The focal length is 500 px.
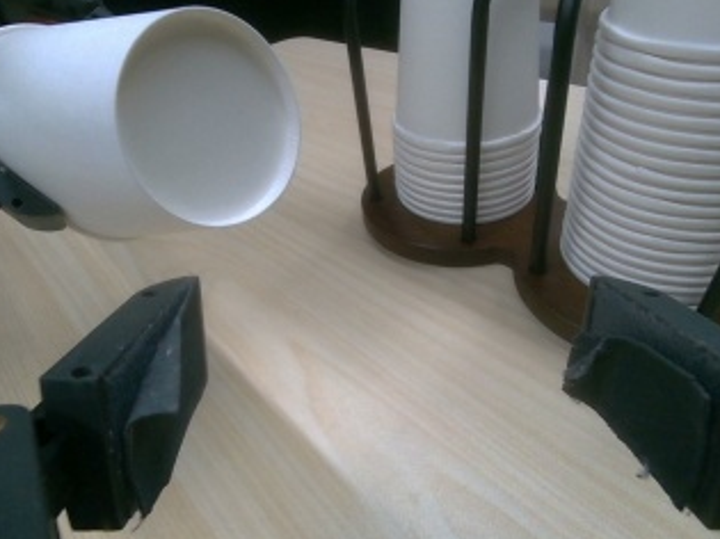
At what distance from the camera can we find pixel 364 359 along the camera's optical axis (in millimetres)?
209

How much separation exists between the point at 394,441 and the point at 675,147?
13.5 centimetres

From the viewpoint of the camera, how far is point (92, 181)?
0.124 meters

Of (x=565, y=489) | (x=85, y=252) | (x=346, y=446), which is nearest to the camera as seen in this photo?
(x=565, y=489)

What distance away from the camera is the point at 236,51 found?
0.401 feet

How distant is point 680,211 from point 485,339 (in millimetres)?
84

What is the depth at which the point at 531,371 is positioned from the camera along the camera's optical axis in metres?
0.195

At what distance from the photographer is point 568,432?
0.568 ft

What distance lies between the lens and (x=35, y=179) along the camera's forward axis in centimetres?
15.1

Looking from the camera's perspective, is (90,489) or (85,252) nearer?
(90,489)

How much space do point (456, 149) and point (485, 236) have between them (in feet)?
0.150

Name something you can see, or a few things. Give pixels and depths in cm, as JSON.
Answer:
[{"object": "cup", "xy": [124, 122], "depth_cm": 10.7}]

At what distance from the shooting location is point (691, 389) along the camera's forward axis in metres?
0.068

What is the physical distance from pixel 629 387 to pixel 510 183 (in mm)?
177

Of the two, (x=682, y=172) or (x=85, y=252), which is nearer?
(x=682, y=172)

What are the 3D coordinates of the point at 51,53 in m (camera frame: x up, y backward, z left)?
(0.055, -0.123, 0.078)

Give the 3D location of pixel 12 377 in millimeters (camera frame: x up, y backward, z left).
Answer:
(-50, -222, 159)

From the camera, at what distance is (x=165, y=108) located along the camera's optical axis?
11.3 centimetres
